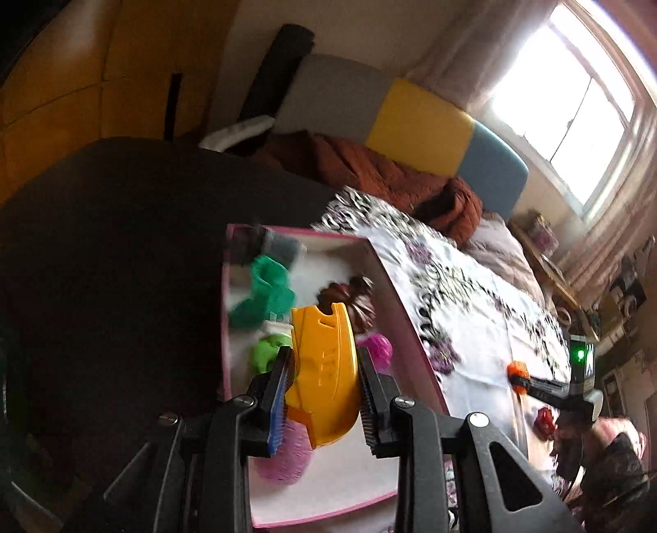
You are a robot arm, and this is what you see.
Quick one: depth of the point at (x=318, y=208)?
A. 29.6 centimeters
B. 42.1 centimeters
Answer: B. 42.1 centimeters
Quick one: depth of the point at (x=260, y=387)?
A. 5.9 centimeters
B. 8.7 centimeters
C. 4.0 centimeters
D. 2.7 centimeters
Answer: B. 8.7 centimeters
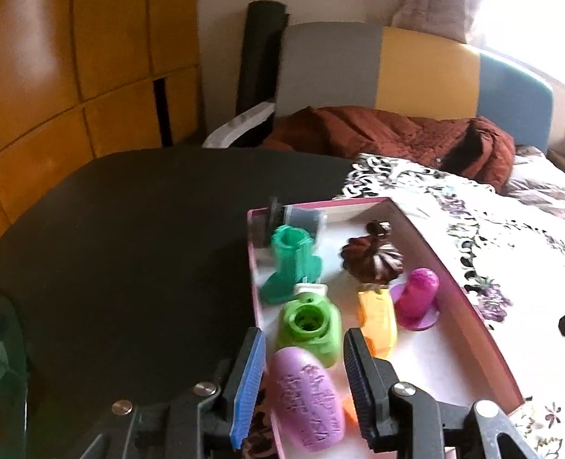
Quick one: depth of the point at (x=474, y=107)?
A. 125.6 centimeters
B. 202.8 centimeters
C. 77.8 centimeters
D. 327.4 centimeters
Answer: C. 77.8 centimeters
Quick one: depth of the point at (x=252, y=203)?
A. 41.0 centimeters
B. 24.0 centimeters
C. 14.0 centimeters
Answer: A. 41.0 centimeters
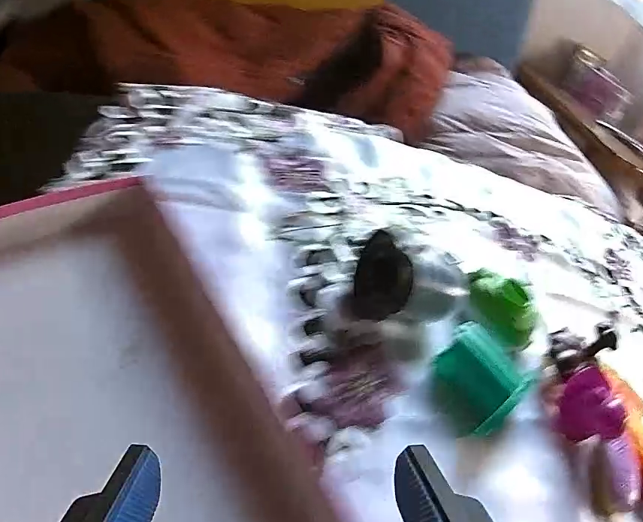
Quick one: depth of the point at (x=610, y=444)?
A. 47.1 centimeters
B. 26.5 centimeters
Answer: B. 26.5 centimeters
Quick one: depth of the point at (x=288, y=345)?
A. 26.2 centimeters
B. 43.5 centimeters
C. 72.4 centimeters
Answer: A. 26.2 centimeters
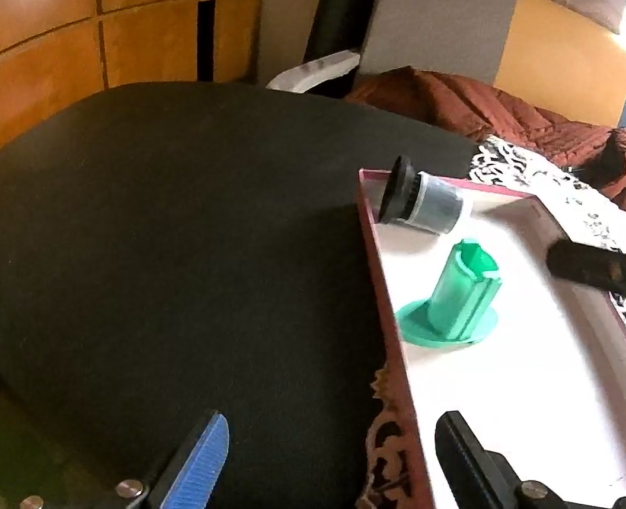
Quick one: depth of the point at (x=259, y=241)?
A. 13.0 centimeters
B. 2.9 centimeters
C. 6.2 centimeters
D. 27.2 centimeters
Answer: D. 27.2 centimeters
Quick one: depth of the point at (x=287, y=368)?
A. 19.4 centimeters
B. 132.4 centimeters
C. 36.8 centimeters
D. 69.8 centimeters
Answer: A. 19.4 centimeters
